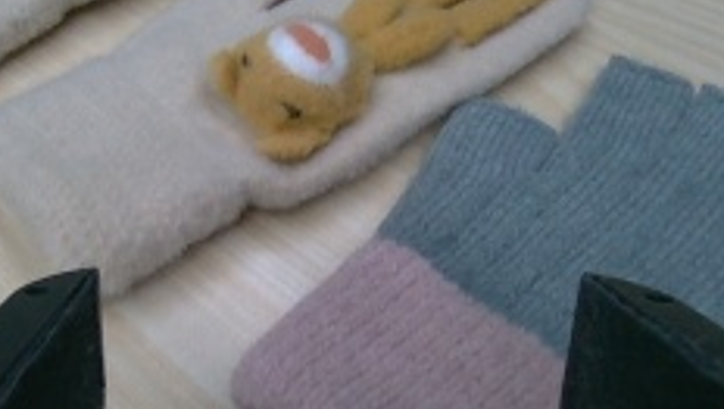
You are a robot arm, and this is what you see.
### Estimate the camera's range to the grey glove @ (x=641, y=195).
Its depth is about 18.2 cm.

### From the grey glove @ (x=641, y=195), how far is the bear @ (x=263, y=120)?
It comes to 9.8 cm.

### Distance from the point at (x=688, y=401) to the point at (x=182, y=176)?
About 12.7 cm.

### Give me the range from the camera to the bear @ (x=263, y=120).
Estimated at 18.1 cm.

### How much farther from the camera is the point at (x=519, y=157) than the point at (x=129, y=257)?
The point at (x=519, y=157) sits 3.1 cm further back.

